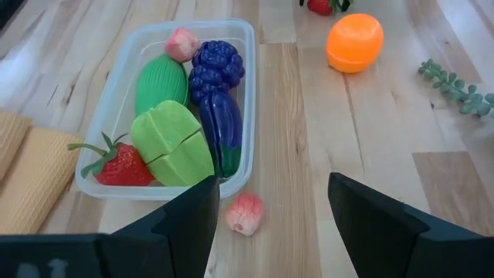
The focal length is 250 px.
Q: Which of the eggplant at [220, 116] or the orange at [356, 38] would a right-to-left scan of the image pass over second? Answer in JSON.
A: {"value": "the eggplant"}
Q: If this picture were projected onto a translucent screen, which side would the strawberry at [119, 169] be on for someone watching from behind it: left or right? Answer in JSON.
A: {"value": "right"}
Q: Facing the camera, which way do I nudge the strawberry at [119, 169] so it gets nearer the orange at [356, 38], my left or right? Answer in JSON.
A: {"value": "left"}
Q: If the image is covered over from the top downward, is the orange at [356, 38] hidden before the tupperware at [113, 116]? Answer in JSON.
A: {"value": "yes"}
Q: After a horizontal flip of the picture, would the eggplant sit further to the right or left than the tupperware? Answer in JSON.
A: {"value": "left"}
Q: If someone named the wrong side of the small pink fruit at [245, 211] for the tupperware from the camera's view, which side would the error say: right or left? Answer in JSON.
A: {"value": "right"}
